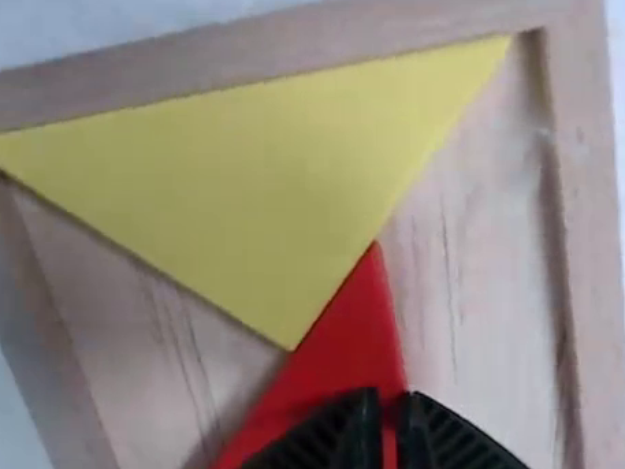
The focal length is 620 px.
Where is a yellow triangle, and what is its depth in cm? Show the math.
Position in the image: (260, 200)
Edges: (237, 87), (288, 349)
Apparent size = √((288 − 237)² + (349 − 87)²) = 267 px
Real size ≈ 5.4 cm
Distance = focal length × real size / apparent size = 620 × 5.4 / 267 = 12.5 cm
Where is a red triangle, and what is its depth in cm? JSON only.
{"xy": [354, 349], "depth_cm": 13.4}
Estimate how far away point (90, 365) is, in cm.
14.6
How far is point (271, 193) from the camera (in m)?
0.124
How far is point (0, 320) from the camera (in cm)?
14.2
